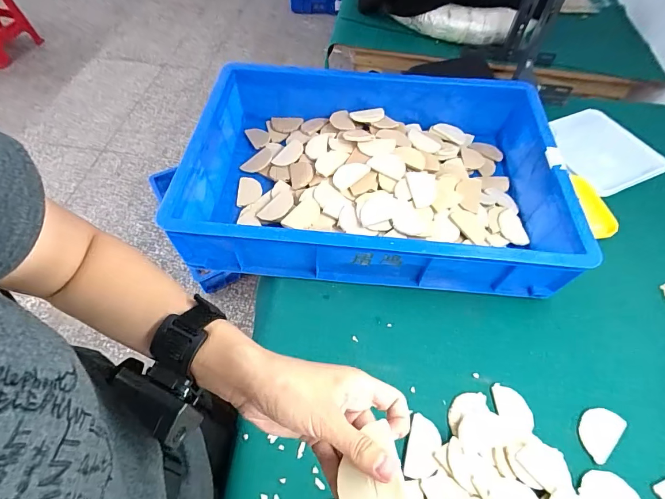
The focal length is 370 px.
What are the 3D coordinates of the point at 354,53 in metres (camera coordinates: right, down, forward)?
(0.062, -0.564, 1.059)

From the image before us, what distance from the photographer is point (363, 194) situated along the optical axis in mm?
623

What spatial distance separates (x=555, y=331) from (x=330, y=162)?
457mm

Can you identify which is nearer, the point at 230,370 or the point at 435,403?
the point at 230,370

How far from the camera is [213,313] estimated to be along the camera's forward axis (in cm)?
28.6

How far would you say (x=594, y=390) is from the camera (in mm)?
511

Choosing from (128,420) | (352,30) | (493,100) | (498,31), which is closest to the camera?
(128,420)

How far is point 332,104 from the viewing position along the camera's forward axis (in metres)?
0.782

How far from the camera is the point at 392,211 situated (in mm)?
586

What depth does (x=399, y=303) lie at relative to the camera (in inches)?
22.37

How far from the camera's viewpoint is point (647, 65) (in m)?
1.079

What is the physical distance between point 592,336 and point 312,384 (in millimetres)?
514

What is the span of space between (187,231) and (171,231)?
0.026m

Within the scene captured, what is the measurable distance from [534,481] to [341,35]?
120.9 cm

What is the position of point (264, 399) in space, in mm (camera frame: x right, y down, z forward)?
(-45, 101, 246)

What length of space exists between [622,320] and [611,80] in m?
0.779

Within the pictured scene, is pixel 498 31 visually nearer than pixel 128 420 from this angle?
No

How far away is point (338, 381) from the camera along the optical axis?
0.260 meters

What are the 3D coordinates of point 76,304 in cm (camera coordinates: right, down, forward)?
(-19.8, 4.2, 28.4)

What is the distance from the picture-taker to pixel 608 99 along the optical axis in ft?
3.360

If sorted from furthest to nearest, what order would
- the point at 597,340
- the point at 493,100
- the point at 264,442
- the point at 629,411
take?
the point at 493,100
the point at 597,340
the point at 629,411
the point at 264,442

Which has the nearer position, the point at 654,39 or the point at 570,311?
the point at 570,311

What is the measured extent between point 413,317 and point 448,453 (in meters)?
0.184
